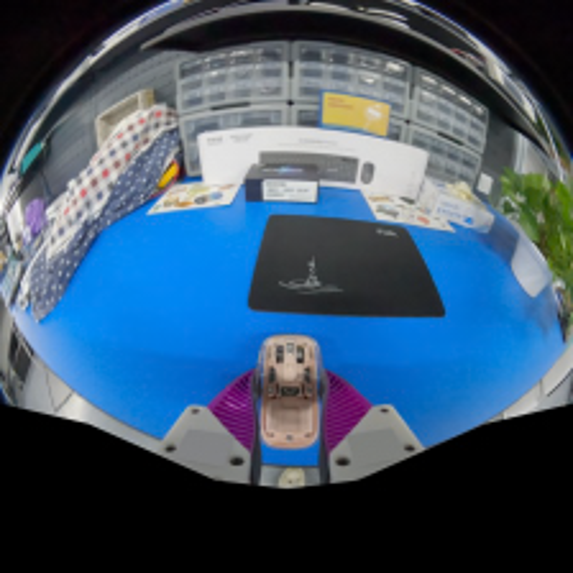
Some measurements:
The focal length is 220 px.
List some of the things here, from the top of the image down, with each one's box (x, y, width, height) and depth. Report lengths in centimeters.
- yellow box: [320, 92, 71, 44]; 33.9 cm
- clear plastic drawer: [179, 105, 110, 72]; 41.2 cm
- clear plastic drawer: [292, 105, 115, 38]; 40.6 cm
- clear plastic drawer: [407, 125, 74, 62]; 42.9 cm
- white keyboard box: [197, 128, 230, 72]; 43.8 cm
- small black box: [246, 164, 74, 38]; 39.5 cm
- black mouse pad: [248, 215, 197, 102]; 30.3 cm

